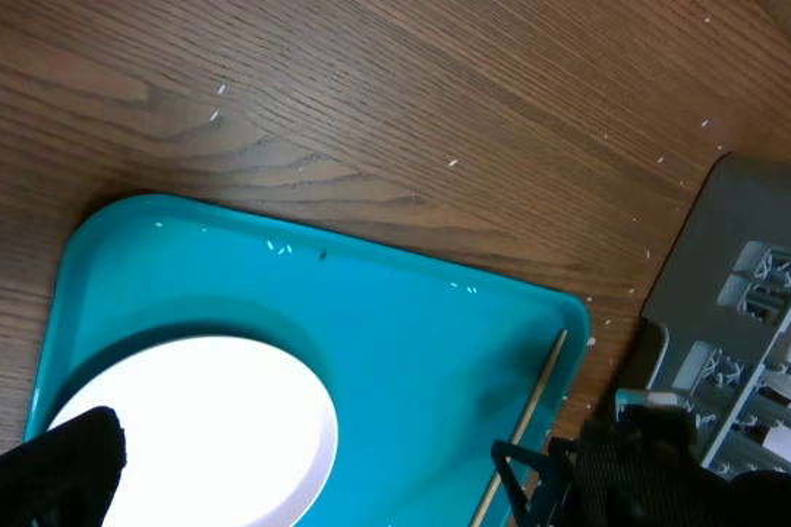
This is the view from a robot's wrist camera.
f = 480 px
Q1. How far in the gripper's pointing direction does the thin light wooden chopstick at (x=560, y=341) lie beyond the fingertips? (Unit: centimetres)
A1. That'd be 28.0 cm.

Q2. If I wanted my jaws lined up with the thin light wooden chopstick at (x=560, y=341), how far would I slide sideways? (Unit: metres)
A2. Roughly 0.186 m to the right for the thin light wooden chopstick at (x=560, y=341).

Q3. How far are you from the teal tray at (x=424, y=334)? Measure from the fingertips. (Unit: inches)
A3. That's about 10.9 in.

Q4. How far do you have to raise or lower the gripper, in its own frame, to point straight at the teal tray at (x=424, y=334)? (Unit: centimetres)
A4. The gripper's vertical error to the teal tray at (x=424, y=334), expressed in its own frame, is 13.6 cm down.

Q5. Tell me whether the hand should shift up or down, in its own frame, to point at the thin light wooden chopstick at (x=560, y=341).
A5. To aim directly at the thin light wooden chopstick at (x=560, y=341), the end effector must shift, in its own frame, down.

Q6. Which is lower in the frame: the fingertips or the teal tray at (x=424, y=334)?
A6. The fingertips are lower in the frame.

